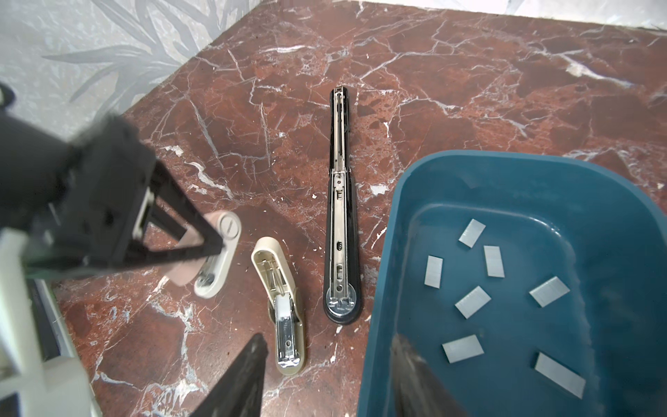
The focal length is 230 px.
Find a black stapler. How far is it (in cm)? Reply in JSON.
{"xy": [340, 216], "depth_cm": 23.9}
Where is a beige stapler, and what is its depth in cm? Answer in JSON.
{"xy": [228, 231], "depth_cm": 20.5}
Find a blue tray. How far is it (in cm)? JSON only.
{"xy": [487, 169], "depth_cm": 20.1}
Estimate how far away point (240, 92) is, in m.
0.43
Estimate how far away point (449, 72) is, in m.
0.34
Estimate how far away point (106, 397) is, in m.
0.23
